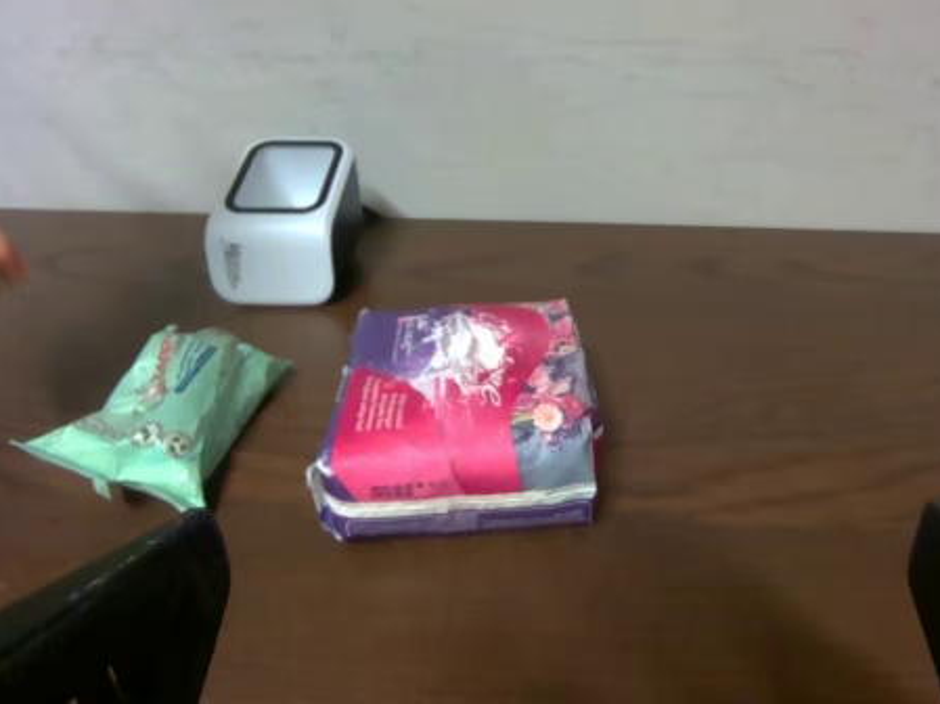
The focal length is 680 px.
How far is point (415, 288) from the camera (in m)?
0.506
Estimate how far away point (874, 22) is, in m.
0.519
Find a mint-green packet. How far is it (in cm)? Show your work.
Position in the image: (149, 445)
Opposite edges: (98, 491), (197, 331)
Size in pixels = sqrt((197 - 98)**2 + (491 - 331)**2) = 188 px
Physical size ~ 9.1 cm
Distance from the camera = focal length * physical size / size in pixels = 680 * 9.1 / 188 = 32.9 cm
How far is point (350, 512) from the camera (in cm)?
28.7
